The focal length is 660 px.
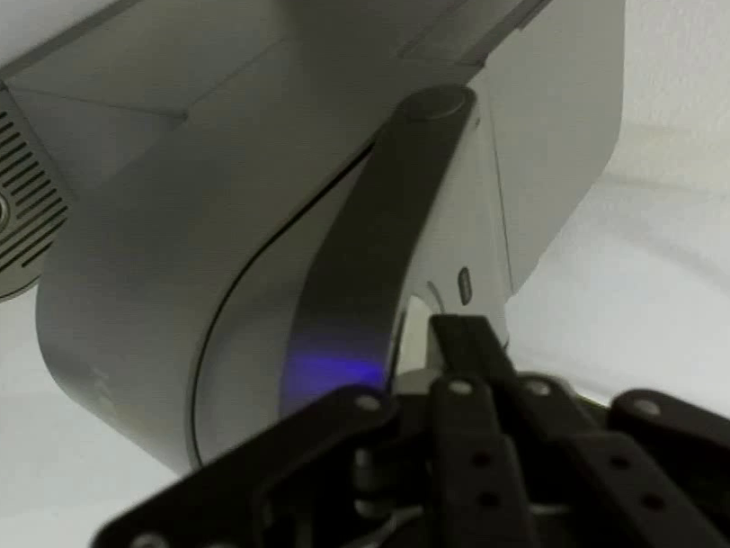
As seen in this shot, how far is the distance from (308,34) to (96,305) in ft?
0.492

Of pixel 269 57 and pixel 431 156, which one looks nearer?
pixel 431 156

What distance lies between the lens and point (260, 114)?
243 mm

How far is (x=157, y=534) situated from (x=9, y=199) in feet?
1.073

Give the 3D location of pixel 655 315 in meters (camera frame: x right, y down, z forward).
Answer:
(0.306, 0.044, 0.704)

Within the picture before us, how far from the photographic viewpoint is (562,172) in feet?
1.002

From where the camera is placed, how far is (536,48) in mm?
256

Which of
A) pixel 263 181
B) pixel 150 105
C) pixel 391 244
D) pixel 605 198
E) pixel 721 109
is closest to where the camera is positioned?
pixel 391 244

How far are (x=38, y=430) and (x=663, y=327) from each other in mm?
602

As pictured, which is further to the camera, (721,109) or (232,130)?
(721,109)

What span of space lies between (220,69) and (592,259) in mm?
536

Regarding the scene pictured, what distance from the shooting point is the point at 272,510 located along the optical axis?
0.311ft

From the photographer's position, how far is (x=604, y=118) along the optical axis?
0.329 m

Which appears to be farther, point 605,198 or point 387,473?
point 605,198

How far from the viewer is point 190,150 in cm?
23.7

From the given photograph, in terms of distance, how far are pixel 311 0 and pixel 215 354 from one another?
20.4 cm

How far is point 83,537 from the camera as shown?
0.503 meters

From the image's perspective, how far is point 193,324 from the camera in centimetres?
18.6

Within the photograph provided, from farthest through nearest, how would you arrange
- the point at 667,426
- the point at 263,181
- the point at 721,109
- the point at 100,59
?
the point at 721,109 > the point at 100,59 > the point at 263,181 > the point at 667,426

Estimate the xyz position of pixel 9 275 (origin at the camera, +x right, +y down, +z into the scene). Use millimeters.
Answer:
(-201, 1, 367)

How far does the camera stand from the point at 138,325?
0.197 m

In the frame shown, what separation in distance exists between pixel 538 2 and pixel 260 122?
4.61 inches

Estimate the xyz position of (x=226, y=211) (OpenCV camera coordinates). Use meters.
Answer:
(-0.043, -0.019, 0.205)
